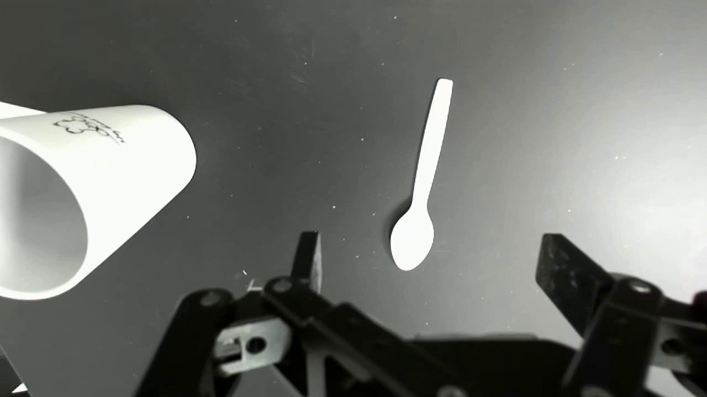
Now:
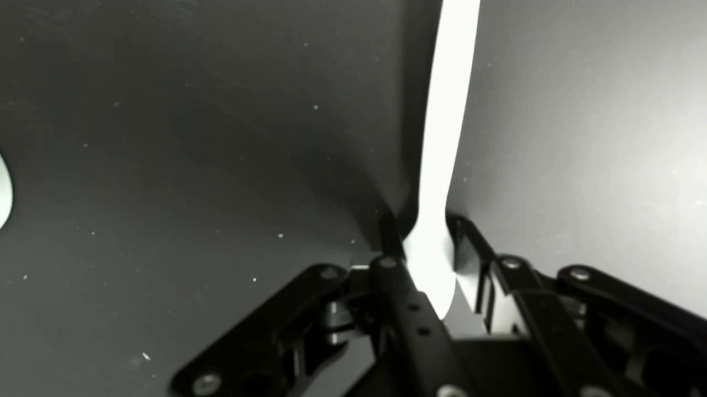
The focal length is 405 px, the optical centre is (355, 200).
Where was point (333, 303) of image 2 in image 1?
on the gripper
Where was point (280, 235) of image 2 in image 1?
[334, 206]
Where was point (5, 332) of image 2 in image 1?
[168, 249]
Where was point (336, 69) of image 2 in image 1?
[375, 121]
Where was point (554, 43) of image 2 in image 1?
[488, 119]
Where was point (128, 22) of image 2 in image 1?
[274, 89]
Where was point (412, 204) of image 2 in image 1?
[409, 196]
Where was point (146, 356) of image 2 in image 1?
[244, 272]
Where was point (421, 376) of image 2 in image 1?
on the gripper
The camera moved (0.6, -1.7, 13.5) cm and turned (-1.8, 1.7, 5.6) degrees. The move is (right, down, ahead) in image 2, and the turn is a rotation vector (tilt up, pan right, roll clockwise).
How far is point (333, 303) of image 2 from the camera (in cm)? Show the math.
Match in image 1: it moves with the camera, so can't triangulate
Depth ≈ 11.5 cm
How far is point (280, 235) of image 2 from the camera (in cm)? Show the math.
Match in image 1: (334, 206)
Lens distortion: small
With the camera's turn undone = (334, 206) rotated by (1.8, -1.7, -5.6) degrees = (322, 196)
Disparity in x = 322 - 280 = 42 px
Pixels from centre = 322 - 355 = -33 px
Depth = (focal length · move right - pixels from centre · move ahead) / disparity = (405 · 0.6 - (-33) · 13.5) / 42 = (243 - (-445.5)) / 42 = 688.5 / 42 = 16.4 cm
